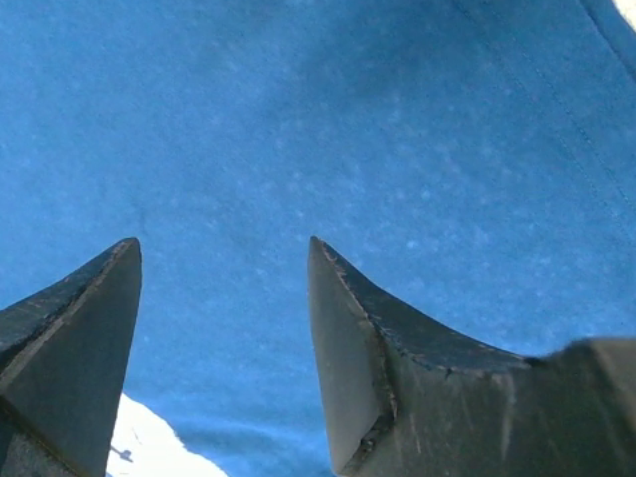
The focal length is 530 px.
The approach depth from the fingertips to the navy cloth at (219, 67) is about 7.4 cm.
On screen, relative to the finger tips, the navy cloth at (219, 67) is higher.
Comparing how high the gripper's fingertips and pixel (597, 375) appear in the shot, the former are higher.
